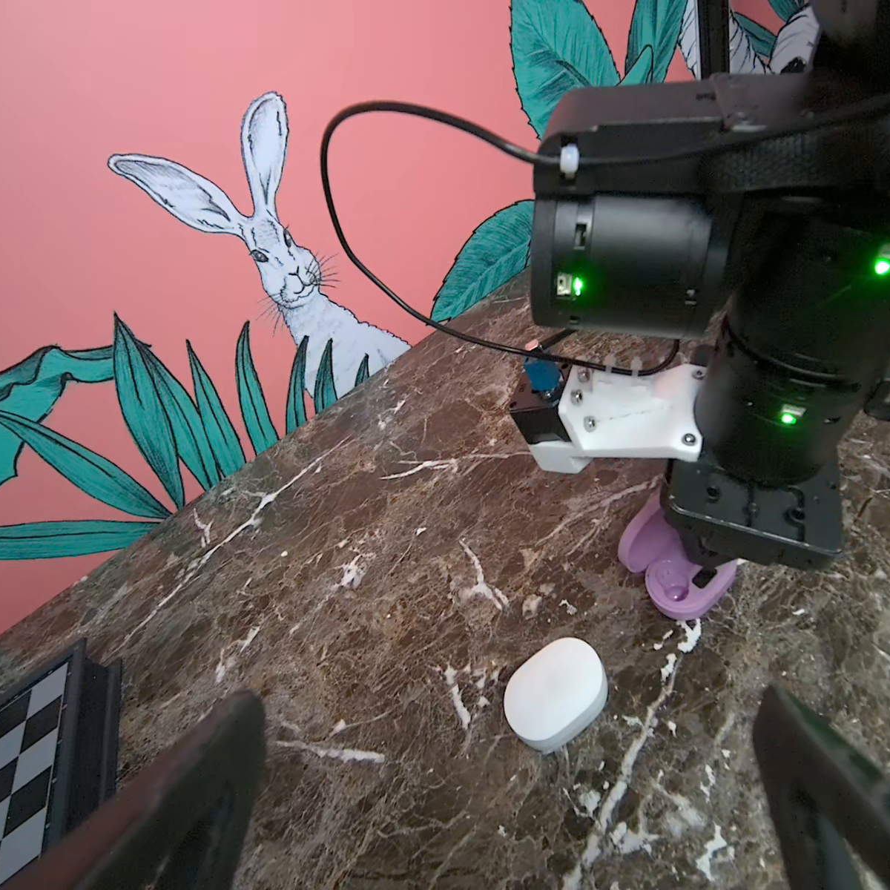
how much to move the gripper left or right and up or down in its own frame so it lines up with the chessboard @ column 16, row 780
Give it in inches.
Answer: left: 12.8, then down: 10.2
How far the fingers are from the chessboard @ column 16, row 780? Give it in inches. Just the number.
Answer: 17.3
